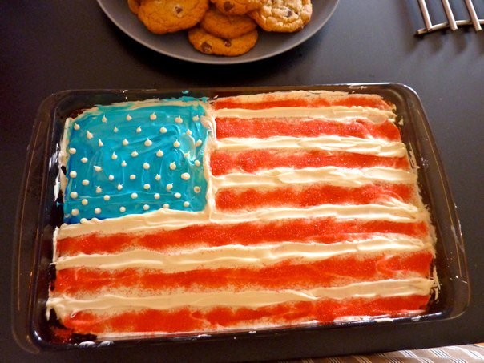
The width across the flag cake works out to 20 cm.
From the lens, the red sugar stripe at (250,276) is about 53 cm away.
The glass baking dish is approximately 21 cm in width.
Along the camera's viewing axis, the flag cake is 55 cm out.
